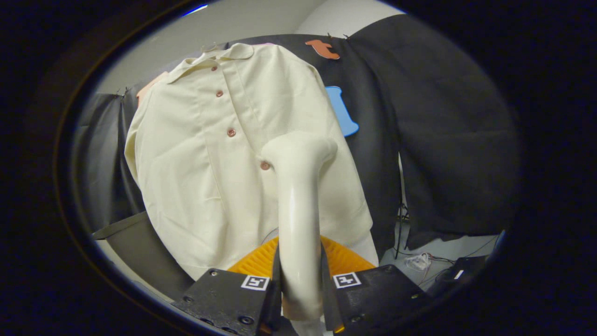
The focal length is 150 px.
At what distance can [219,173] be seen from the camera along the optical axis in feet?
0.70

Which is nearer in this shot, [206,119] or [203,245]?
[203,245]

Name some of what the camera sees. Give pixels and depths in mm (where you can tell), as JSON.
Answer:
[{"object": "cream shirt", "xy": [233, 154], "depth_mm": 221}, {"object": "lowest visible button", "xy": [264, 165], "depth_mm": 234}, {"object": "garment steamer", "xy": [298, 210]}, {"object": "black cloth wall", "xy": [443, 139]}]

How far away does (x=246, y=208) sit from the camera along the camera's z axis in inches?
8.65

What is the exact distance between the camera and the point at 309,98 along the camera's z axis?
0.26 m

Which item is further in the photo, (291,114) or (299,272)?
(291,114)

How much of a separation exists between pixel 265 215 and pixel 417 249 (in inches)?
53.74

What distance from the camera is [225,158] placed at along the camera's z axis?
0.22m

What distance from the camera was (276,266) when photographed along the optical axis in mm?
88

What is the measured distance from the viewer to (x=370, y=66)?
64.6cm

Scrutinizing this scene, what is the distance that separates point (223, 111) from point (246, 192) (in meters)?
0.17

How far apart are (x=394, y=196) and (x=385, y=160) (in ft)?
0.86

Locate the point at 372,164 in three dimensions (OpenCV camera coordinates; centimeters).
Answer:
(33.5, -5.5, 66.9)

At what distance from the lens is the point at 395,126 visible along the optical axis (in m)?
0.71

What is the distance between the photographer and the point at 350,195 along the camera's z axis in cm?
25.2

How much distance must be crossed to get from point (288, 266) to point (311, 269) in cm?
1.7

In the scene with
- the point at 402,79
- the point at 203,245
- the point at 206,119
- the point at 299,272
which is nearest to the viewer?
the point at 299,272

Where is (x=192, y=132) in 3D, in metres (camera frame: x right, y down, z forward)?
(-0.186, -0.081, 0.203)
